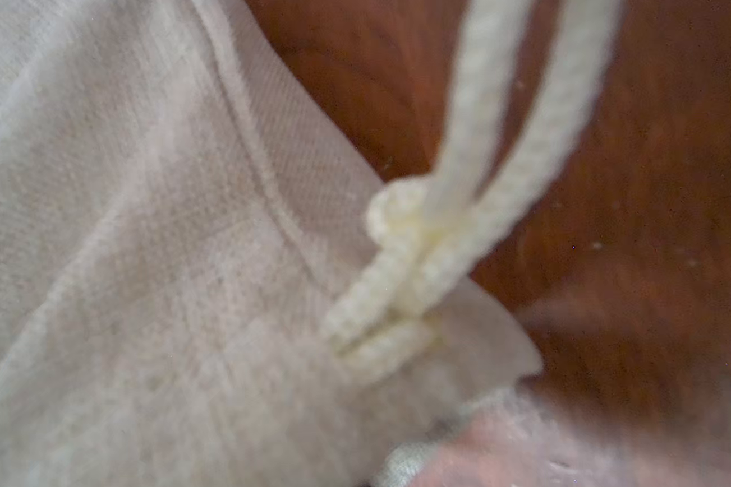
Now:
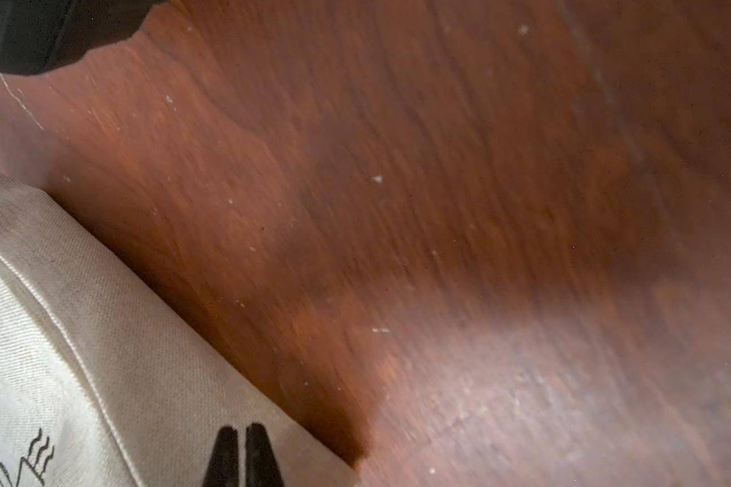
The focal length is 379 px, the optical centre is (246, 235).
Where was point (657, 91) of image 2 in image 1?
out of view
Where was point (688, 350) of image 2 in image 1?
out of view
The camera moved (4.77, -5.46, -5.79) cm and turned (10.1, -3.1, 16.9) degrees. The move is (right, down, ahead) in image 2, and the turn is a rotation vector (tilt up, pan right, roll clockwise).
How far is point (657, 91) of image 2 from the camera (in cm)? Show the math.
Match in image 1: out of view, so can't triangulate
Estimated depth ~ 6.0 cm
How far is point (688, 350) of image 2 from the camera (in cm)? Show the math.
Match in image 1: out of view, so can't triangulate
Estimated depth ~ 6.7 cm
